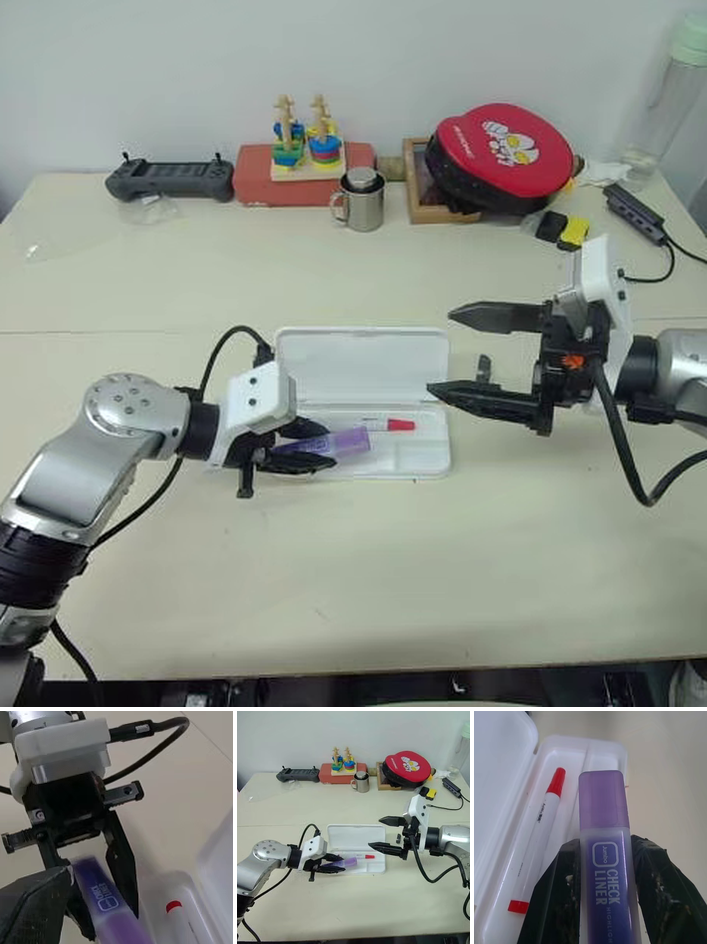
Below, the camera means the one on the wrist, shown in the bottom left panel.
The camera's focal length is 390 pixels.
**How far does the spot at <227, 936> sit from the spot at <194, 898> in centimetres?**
4.7 centimeters.

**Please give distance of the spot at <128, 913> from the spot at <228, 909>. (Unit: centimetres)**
9.2 centimeters.

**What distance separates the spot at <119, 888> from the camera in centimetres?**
28.1 centimeters.

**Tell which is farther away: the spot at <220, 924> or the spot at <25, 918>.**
The spot at <220, 924>.

